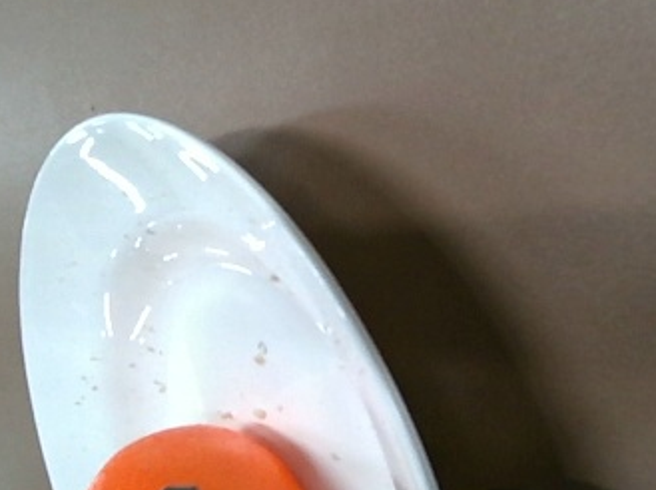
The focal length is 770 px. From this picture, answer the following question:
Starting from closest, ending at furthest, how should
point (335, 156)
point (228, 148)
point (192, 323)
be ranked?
1. point (335, 156)
2. point (228, 148)
3. point (192, 323)

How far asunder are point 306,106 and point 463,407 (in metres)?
0.086

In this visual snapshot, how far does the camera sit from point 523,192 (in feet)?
0.508

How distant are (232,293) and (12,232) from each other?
20.9cm

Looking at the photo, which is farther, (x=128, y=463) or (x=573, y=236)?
(x=128, y=463)

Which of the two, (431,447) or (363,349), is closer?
(363,349)

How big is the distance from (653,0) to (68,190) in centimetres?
18.2

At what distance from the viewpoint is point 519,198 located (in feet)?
0.511

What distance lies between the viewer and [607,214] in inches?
5.55

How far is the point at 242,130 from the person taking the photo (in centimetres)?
22.8

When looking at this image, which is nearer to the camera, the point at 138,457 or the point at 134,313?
the point at 138,457

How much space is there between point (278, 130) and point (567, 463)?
0.115 meters

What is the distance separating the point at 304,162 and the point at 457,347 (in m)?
0.066

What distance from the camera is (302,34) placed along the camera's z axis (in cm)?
19.8

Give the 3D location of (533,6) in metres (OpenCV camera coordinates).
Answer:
(0.039, -0.046, 0.145)

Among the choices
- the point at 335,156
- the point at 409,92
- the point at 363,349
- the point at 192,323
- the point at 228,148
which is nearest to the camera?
the point at 363,349

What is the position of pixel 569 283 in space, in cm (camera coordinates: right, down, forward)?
(4.8, 0.8, 15.1)

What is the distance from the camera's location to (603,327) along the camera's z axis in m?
0.146

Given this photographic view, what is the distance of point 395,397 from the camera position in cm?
14.4

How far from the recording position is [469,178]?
0.542 feet

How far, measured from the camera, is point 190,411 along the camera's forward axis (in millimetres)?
273

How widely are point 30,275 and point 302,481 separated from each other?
126 millimetres

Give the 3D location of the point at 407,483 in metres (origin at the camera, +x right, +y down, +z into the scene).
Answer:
(0.015, 0.045, 0.146)
